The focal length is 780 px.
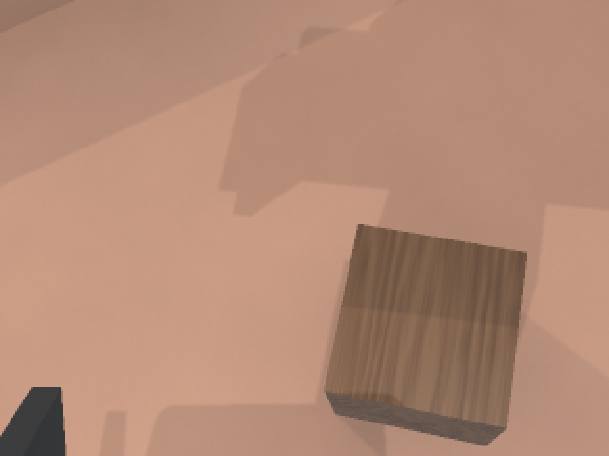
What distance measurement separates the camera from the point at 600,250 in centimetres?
19.0

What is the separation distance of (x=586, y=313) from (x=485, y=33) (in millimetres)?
82

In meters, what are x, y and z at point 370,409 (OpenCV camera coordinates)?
(0.014, 0.037, 0.161)

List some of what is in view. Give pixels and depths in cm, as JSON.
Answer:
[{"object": "cube", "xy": [428, 334], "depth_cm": 15.3}, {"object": "tray", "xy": [292, 83], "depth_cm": 21.5}]

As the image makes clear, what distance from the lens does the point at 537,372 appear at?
18.2 centimetres

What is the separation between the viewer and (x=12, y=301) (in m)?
0.201

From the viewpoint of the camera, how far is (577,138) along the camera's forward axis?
201 mm

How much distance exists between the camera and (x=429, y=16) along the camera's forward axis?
0.717 feet

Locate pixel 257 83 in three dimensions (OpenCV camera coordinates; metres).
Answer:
(-0.013, -0.041, 0.216)

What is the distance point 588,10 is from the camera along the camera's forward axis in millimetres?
214

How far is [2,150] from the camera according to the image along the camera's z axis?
217 mm

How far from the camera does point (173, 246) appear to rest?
20.2 cm
